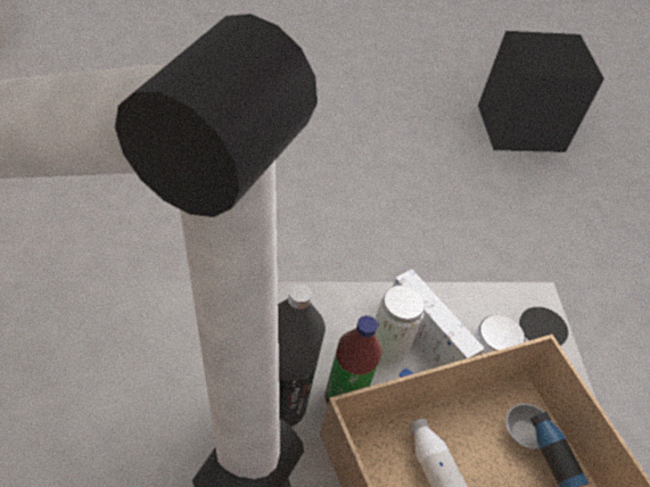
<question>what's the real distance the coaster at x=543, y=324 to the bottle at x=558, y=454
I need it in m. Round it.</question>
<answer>0.3 meters</answer>
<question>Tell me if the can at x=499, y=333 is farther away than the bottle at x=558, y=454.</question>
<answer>yes</answer>
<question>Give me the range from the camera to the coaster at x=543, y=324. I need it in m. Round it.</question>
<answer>1.4 meters</answer>
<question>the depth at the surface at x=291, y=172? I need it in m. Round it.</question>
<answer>2.8 meters</answer>
